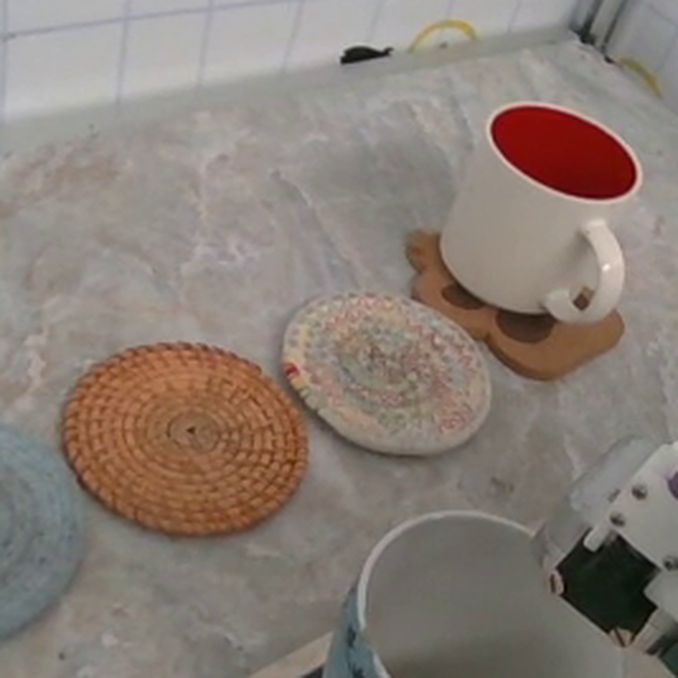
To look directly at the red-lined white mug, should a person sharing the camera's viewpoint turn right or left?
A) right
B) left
A
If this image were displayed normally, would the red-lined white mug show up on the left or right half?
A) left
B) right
B
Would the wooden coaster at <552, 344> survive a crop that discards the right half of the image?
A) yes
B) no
B
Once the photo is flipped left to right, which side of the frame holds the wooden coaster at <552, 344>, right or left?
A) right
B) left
B
